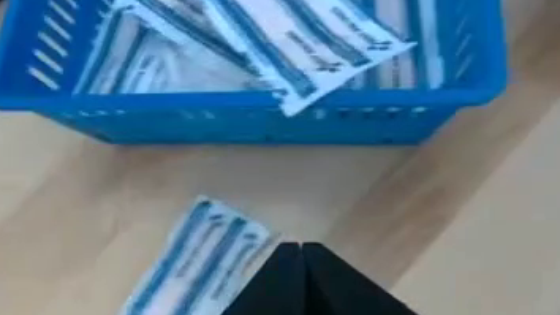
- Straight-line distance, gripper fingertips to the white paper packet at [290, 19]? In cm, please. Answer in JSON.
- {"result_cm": 8.9}
